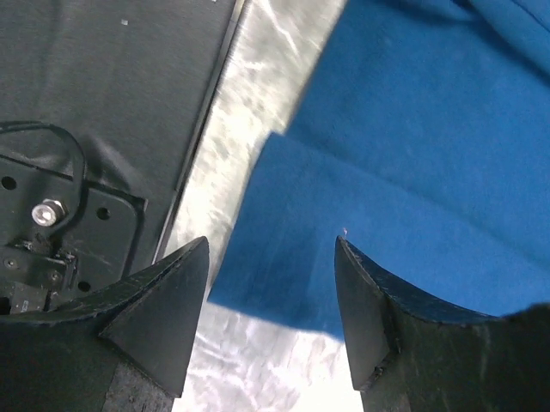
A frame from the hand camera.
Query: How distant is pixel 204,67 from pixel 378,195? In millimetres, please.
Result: 101 millimetres
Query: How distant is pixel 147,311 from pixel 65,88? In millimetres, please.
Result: 111 millimetres
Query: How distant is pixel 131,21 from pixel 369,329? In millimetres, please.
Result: 144 millimetres
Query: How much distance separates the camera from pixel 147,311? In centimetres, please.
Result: 8.4 centimetres
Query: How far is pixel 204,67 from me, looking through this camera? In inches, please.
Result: 5.7 inches
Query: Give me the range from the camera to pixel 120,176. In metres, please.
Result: 0.156 metres
